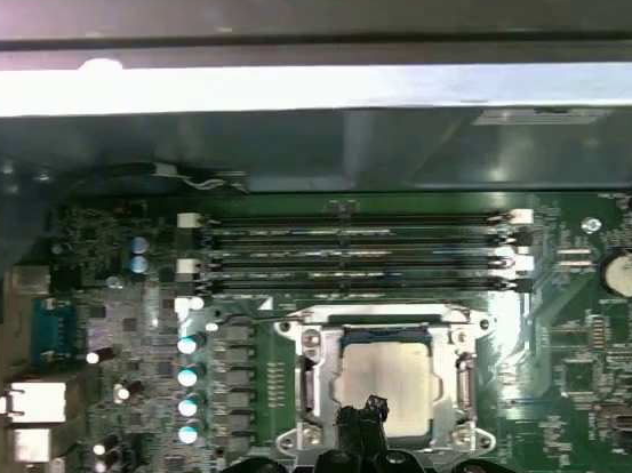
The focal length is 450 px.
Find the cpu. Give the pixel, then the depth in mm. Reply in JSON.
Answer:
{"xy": [384, 385], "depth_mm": 207}

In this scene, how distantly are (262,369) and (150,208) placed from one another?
9.6 centimetres

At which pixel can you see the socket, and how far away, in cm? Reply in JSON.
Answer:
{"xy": [311, 397], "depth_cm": 21.1}

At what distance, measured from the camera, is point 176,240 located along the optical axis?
208 millimetres

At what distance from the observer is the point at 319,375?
0.689 ft

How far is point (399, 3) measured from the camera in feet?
0.224

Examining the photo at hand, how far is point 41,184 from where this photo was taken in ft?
0.573

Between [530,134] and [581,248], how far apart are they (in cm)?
11.7

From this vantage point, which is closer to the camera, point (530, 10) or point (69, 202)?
point (530, 10)

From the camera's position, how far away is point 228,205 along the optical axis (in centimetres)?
22.3

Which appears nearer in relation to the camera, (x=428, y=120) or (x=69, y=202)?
(x=428, y=120)

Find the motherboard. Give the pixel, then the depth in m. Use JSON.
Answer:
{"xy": [584, 429], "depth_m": 0.209}

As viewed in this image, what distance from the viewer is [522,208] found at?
216 millimetres

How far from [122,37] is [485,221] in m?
0.182

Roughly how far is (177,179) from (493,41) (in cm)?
15.6

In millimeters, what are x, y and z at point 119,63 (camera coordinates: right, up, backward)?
(-30, 27, -71)

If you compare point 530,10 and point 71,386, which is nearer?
point 530,10

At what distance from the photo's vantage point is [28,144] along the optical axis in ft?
0.449

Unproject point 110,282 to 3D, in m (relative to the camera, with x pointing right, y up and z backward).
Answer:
(-0.100, -0.023, -0.223)

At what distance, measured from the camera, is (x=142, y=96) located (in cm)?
7.1
